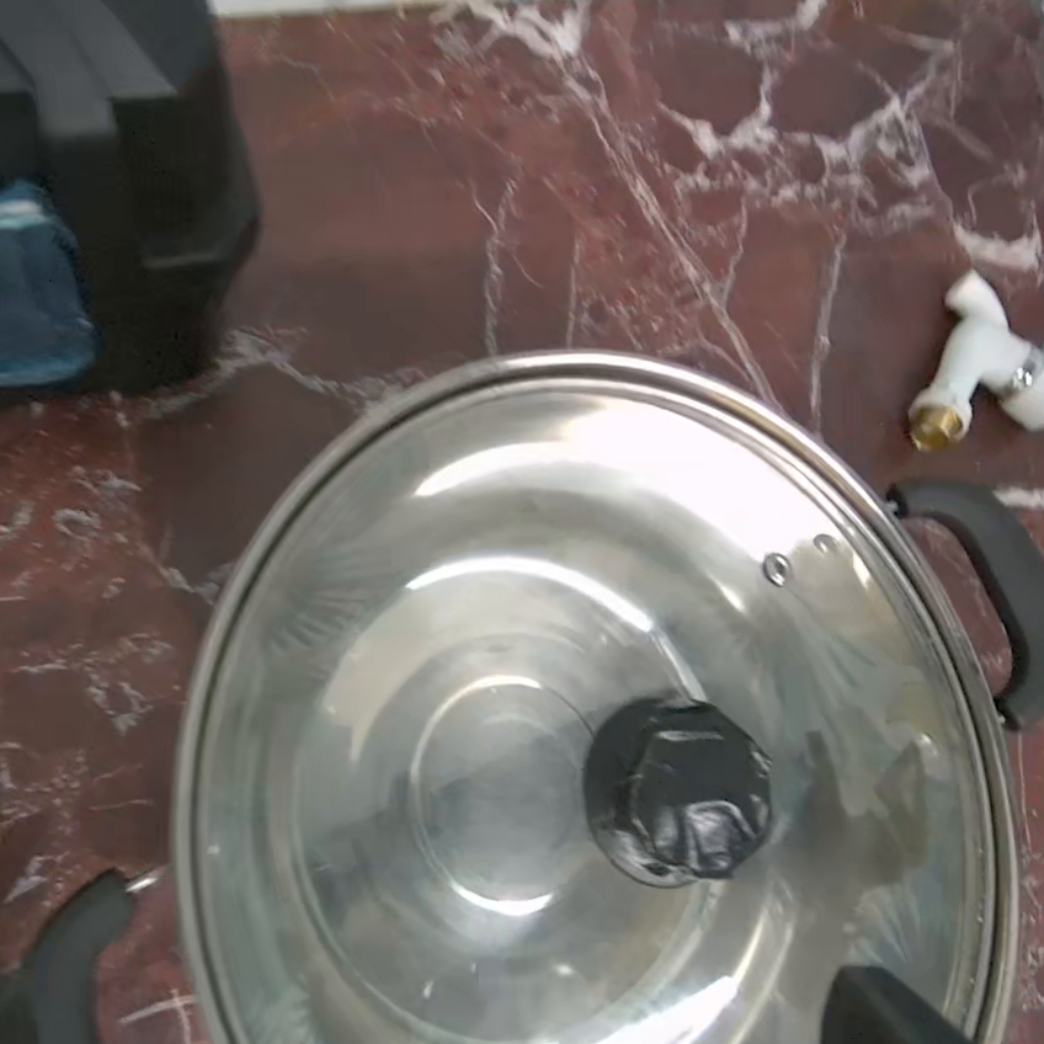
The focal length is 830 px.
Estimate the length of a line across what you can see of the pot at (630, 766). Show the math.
Actual span: about 25.7 cm
Edges: (178, 753), (1014, 909)
Apparent span = sqrt((1014 - 178)^2 + (909 - 753)^2) = 850 px
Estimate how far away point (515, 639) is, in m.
0.363
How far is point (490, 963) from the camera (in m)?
0.329
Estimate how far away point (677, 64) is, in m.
0.478
